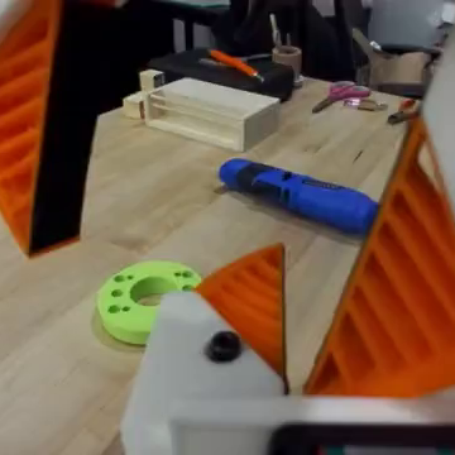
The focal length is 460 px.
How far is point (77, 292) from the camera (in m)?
0.408
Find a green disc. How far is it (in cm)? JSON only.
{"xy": [145, 296], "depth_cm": 40.5}
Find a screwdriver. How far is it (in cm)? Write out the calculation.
Pixel: (300, 196)
Edge pixels: (290, 212), (304, 175)
Size in the image = √((304 − 290)² + (212 − 175)²) = 40 px
True size ≈ 4.5 cm
Depth = focal length × true size ÷ size in the image = 460 × 4.5 ÷ 40 = 51.8 cm
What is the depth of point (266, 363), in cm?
12.7
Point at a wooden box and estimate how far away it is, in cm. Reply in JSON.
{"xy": [207, 111], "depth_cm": 70.1}
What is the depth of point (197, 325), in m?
0.119
